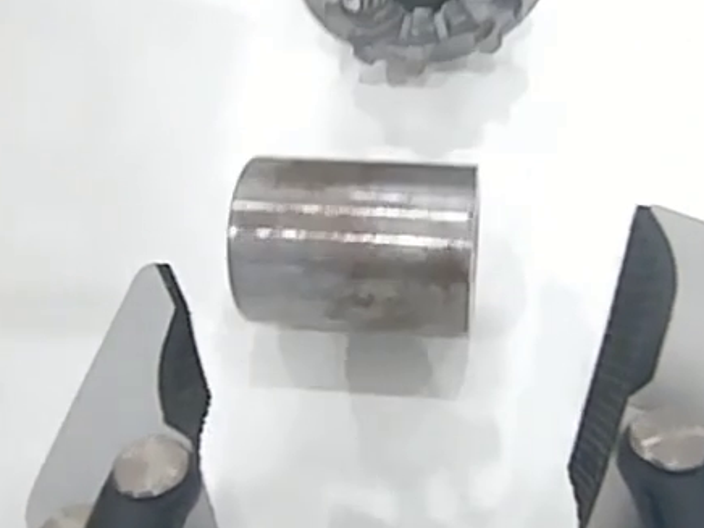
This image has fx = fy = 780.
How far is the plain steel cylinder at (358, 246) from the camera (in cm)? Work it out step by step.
Actual size ≈ 4.9 cm
Endpoints: (228, 241), (475, 251)
Size in the image = √((475 − 228)² + (251 − 241)²) = 247 px
Distance from the camera = focal length × actual size / size in the image = 780 × 4.9 / 247 = 15.5 cm
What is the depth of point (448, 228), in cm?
15.7
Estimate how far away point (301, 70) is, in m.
0.214
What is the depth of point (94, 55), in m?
0.222
